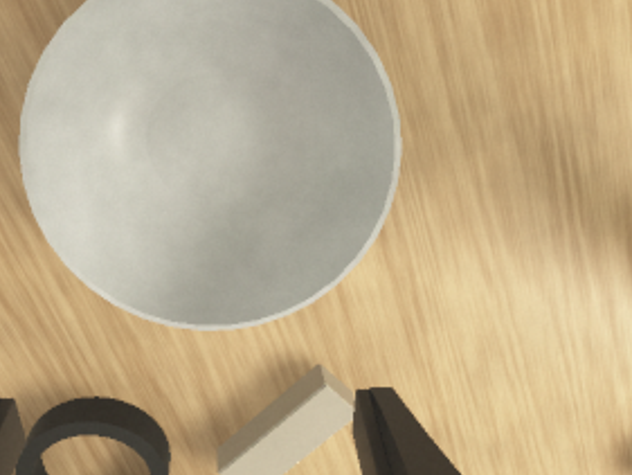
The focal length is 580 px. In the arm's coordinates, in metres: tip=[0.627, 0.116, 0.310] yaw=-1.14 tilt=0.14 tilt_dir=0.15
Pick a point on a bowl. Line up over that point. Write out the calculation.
Bowl: at (210, 142)
Going straight down, the gripper lands at: (204, 129)
Gap right in the image ~ 0.003 m
Gap up in the image ~ -0.008 m
Image right, in the arm's axes = (cos(yaw), sin(yaw)) = (cos(-1.14), sin(-1.14)) = (0.418, -0.909)
Image up, in the arm's axes = (-sin(yaw), cos(yaw)) = (0.909, 0.418)
Move = gap right * image right + gap up * image up = 0.003 * (0.418, -0.909) + (-0.008) * (0.909, 0.418) = (-0.006, -0.006) m
Goal = tip + move = (0.627, 0.116) + (-0.006, -0.006) = (0.621, 0.110) m
Length of the move = sqrt((-0.006)**2 + (-0.006)**2) = 0.008 m
Lined up before moving (within 0.02 m)? 0.008 < 0.02, so yes
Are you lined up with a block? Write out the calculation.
Block: at (286, 431)
Going straight down, the gripper lands at: (204, 129)
Gap right in the image ~ 0.043 m
Gap up in the image ~ -0.187 m
Image right, in the arm's axes = (cos(yaw), sin(yaw)) = (cos(-1.14), sin(-1.14)) = (0.418, -0.909)
Image up, in the arm's axes = (-sin(yaw), cos(yaw)) = (0.909, 0.418)
Move = gap right * image right + gap up * image up = 0.043 * (0.418, -0.909) + (-0.187) * (0.909, 0.418) = (-0.152, -0.117) m
Goal = tip + move = (0.627, 0.116) + (-0.152, -0.117) = (0.475, -0.001) m
Length of the move = sqrt((-0.152)**2 + (-0.117)**2) = 0.192 m
Lined up (within 0.02 m)? 0.192 >= 0.02, so no
